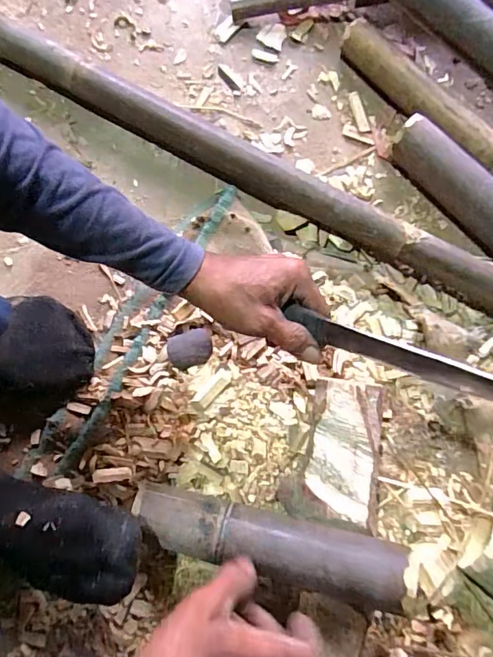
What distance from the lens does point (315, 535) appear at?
44.5 centimetres

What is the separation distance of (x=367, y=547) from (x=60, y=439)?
12.88 inches

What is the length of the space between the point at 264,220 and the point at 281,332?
218 millimetres

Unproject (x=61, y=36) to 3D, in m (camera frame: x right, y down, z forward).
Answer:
(-0.245, -0.384, 0.591)

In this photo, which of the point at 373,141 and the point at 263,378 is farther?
the point at 373,141

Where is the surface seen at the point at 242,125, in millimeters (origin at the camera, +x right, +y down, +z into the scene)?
(-9, -260, 590)

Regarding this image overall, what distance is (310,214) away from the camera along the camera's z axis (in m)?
0.557

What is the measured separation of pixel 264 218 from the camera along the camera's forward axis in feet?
1.882

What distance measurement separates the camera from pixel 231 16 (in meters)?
0.602

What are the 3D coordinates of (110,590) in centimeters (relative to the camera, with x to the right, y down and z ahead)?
(-12.1, 22.7, 41.7)

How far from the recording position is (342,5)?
606 millimetres

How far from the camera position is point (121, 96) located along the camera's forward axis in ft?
1.790

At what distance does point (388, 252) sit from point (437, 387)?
15.7 cm

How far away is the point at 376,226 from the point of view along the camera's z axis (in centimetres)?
53.3

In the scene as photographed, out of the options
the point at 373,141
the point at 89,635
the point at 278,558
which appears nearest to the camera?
the point at 278,558

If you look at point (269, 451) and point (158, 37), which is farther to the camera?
point (158, 37)

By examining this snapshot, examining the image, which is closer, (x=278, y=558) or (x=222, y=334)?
(x=278, y=558)

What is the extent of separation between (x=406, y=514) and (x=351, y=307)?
23.1 cm

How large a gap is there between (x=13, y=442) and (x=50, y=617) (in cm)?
18.2

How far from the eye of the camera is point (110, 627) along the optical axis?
486 millimetres

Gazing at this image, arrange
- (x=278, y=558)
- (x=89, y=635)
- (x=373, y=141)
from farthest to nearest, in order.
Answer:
1. (x=373, y=141)
2. (x=89, y=635)
3. (x=278, y=558)

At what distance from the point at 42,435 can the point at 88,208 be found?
0.916 ft

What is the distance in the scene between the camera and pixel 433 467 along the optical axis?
1.772ft
